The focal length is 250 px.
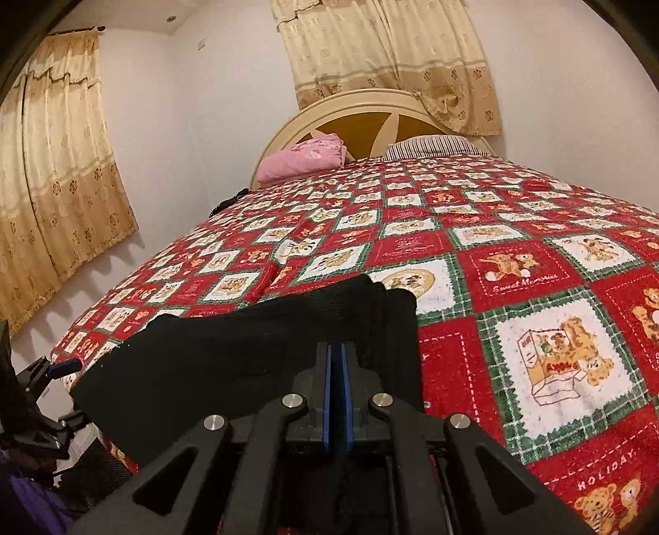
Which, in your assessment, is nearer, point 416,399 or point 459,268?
point 416,399

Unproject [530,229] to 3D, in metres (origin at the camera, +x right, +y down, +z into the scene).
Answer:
(0.218, -0.059, 0.212)

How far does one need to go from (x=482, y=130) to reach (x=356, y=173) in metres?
1.122

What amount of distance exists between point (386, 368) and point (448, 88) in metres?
1.962

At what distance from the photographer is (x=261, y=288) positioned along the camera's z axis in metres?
0.339

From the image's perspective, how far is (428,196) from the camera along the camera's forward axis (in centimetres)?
51.4

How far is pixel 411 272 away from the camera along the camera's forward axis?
0.209 m

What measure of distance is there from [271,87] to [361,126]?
83.0 cm

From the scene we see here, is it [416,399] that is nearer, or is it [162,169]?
[416,399]

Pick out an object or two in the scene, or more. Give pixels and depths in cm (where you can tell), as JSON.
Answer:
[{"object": "round headboard", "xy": [371, 110], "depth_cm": 146.9}, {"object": "pants", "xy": [247, 350]}]

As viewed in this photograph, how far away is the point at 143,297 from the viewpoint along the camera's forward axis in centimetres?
44.8

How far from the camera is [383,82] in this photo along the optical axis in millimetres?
1384

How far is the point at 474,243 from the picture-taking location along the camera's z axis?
218 mm

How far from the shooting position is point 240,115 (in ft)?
5.569

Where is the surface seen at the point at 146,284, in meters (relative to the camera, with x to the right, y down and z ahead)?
(-0.478, 0.004, 0.522)

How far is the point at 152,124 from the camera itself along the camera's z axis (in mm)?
1376

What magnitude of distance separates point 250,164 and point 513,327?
2.214m

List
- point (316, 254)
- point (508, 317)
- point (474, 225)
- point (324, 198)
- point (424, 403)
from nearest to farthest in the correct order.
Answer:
point (424, 403) → point (508, 317) → point (474, 225) → point (316, 254) → point (324, 198)
